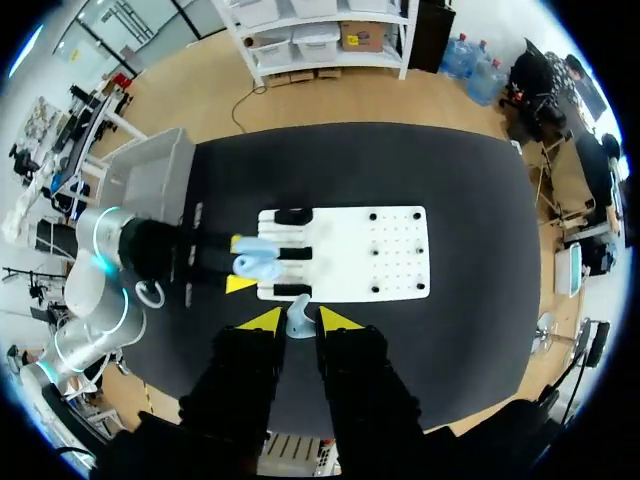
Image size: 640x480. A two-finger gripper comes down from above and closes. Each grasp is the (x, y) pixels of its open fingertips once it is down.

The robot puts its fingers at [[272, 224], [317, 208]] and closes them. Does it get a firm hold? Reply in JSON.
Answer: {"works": true}

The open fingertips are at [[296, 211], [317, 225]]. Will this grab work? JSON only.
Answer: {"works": false, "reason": "finger_hits_object"}

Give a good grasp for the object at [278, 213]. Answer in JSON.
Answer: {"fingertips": [[295, 205], [295, 233]]}

